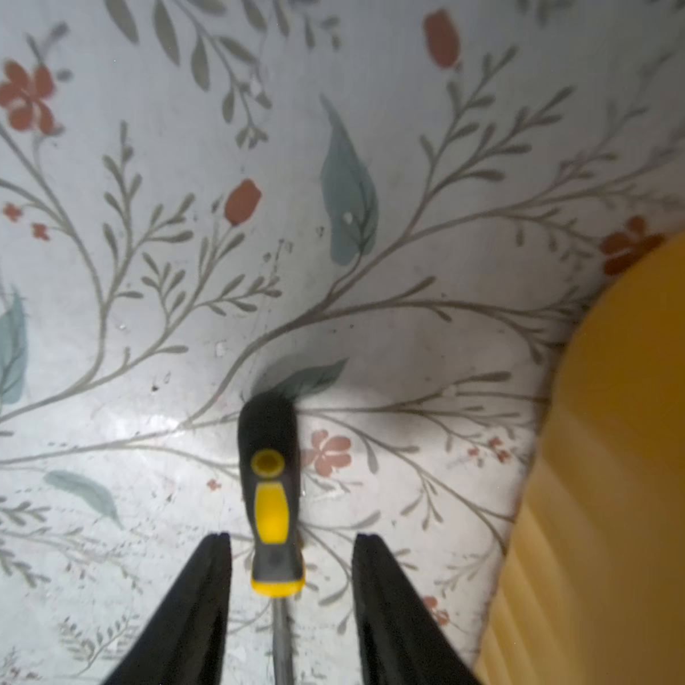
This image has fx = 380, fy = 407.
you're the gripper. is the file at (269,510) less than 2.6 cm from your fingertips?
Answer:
yes
